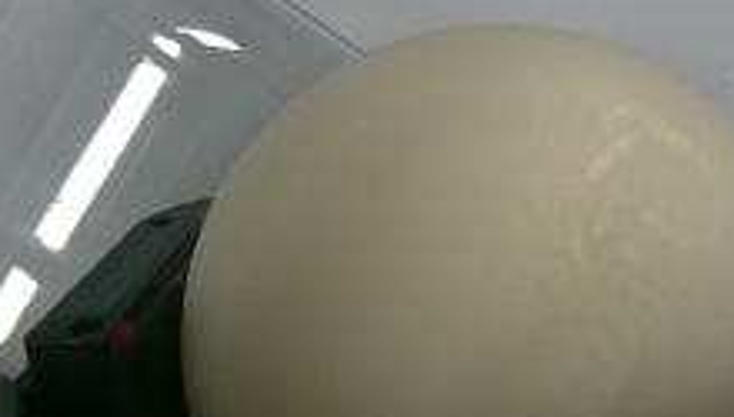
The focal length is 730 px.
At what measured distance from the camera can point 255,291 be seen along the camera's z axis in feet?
0.238

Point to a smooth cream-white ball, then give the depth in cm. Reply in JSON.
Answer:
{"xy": [495, 328], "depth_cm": 6.5}

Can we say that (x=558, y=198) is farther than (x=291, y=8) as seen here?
No

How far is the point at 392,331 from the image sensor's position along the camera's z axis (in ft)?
0.220

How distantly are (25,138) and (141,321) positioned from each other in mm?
92

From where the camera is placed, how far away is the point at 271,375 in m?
0.072

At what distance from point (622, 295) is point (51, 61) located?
124 millimetres

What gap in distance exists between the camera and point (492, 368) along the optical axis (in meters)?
0.066

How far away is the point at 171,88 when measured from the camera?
5.69 inches

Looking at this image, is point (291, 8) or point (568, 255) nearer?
point (568, 255)

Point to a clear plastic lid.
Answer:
(38, 128)

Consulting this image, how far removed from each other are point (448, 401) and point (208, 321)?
27 mm

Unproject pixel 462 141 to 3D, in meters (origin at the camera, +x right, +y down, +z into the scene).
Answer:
(0.009, -0.006, 0.067)

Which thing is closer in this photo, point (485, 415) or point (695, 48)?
point (485, 415)

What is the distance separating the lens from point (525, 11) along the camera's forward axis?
13.6 cm

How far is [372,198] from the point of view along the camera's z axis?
0.068m

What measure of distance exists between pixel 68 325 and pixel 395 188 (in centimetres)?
3.5

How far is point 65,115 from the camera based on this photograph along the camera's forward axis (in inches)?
5.81

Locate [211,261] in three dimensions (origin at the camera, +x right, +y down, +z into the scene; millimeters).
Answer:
(-16, 6, 77)
